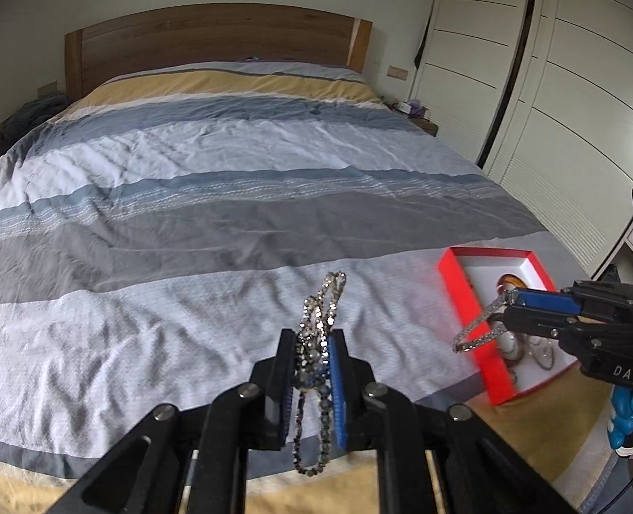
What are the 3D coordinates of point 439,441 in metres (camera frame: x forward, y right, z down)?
(0.059, 0.035, 0.051)

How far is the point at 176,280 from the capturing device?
263 millimetres

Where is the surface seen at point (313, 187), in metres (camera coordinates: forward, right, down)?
(0.460, -0.005, -0.118)

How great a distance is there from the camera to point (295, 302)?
0.279m

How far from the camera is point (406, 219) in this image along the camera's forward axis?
427mm

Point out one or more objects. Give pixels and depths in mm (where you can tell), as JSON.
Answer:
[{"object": "red jewelry box", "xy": [461, 295], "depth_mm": 295}, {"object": "watch band", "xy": [479, 331]}, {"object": "striped duvet", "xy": [226, 213], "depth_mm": 365}, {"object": "sparkling silver chain", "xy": [323, 303]}]

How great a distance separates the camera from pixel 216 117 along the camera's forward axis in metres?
0.696

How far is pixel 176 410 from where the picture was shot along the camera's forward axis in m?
0.065

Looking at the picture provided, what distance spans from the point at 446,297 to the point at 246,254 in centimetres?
24.5

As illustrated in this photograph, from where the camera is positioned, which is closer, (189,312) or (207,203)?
(189,312)

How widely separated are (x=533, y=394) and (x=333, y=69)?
62.36 inches

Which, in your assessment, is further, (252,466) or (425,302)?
(425,302)

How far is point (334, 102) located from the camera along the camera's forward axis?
108.0 cm

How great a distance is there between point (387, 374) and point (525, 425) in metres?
0.179

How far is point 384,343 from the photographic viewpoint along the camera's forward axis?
26.0cm

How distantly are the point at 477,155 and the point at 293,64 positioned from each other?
116.2 centimetres

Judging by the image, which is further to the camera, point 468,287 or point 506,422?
point 468,287

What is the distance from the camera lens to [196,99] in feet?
2.738
